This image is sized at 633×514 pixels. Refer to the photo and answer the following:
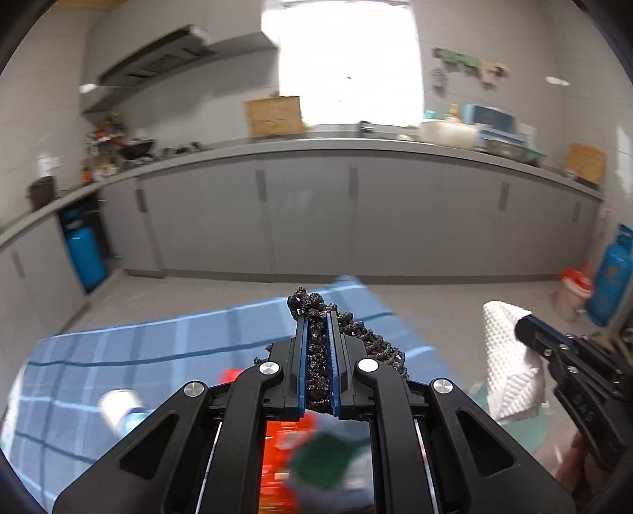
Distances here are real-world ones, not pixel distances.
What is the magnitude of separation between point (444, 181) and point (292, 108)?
94.4 cm

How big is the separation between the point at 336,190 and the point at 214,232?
0.695 metres

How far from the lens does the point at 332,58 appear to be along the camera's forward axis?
3.987 ft

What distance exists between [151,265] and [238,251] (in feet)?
2.381

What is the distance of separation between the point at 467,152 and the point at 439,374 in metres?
1.051

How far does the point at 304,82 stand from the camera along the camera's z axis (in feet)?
4.303

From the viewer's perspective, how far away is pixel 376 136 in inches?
53.36

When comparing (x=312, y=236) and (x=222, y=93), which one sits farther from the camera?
(x=222, y=93)

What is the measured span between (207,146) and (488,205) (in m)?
1.808

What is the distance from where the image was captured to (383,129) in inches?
55.50

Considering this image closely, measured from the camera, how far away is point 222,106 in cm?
140.6

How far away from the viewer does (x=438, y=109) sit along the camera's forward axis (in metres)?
1.275

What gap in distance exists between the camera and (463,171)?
964 mm

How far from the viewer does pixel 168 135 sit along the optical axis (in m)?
1.509

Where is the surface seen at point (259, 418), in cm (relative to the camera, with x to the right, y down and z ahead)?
(-1.5, 4.4, 5.7)

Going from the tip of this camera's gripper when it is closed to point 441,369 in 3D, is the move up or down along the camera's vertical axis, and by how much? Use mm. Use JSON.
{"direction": "down", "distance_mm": 137}

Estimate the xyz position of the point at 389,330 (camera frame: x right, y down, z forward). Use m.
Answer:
(0.134, 0.125, 0.406)

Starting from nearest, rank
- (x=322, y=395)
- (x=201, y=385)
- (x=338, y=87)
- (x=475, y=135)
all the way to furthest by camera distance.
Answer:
(x=201, y=385), (x=322, y=395), (x=475, y=135), (x=338, y=87)

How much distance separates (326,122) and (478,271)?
4.420 ft

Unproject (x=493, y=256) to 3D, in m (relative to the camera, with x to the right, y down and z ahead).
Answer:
(1.058, -0.019, 1.161)

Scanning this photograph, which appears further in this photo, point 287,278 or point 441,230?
point 287,278

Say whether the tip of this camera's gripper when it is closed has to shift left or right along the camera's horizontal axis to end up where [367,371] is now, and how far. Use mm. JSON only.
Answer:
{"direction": "right", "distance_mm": 18}

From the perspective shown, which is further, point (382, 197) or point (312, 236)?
point (312, 236)

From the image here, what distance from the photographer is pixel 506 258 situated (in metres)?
1.154

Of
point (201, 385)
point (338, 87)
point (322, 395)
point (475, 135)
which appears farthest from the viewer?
point (338, 87)

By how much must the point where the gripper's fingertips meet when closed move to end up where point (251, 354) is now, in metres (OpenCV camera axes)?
(-0.102, 0.118, 0.236)

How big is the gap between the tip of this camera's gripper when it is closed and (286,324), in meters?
0.315
